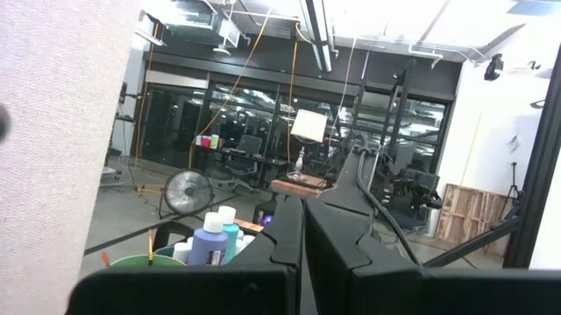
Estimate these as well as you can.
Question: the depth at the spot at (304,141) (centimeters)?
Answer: 244.8 cm

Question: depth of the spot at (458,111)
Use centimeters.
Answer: 360.5 cm

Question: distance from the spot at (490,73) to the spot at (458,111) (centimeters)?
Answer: 58.2 cm

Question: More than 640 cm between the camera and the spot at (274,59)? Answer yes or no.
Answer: no

